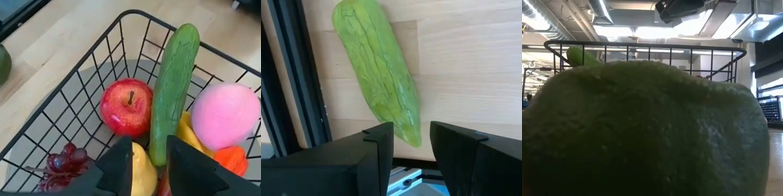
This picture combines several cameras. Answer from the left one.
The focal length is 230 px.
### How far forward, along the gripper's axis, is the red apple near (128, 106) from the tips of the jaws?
Around 18.0 cm

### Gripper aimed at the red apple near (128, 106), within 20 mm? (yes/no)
No

